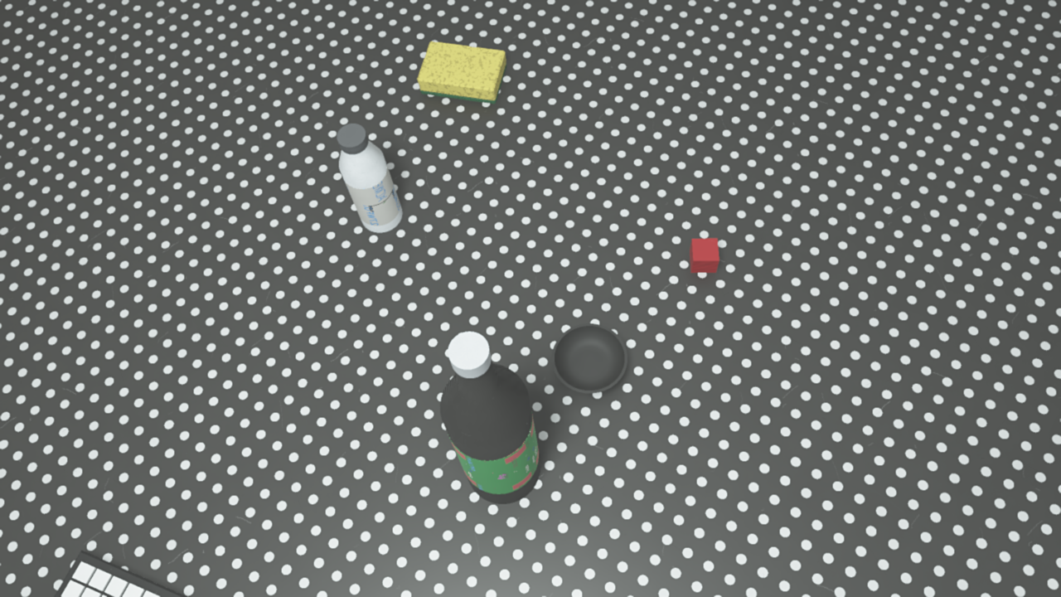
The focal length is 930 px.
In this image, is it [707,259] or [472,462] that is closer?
[472,462]

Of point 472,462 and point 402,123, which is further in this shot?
point 402,123

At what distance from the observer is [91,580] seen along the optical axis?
902 mm

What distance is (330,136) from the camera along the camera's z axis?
1147mm

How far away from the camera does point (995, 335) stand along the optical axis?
97.8 centimetres

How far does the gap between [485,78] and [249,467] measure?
1.749ft

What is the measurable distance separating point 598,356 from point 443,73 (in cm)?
41.4

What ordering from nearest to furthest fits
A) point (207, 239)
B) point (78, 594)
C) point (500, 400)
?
1. point (500, 400)
2. point (78, 594)
3. point (207, 239)

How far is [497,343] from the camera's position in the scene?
1008 mm

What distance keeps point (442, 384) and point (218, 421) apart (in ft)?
0.791

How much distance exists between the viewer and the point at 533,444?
33.25 inches

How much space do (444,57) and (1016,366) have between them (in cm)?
74.0

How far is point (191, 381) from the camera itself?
1.009 metres

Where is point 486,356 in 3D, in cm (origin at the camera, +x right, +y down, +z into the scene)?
(-3.2, 4.2, 67.4)

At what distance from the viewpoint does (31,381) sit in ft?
3.349

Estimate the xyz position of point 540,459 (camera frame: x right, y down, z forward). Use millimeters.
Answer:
(11, 165, 947)

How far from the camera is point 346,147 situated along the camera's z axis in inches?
37.26

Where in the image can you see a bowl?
(589, 358)
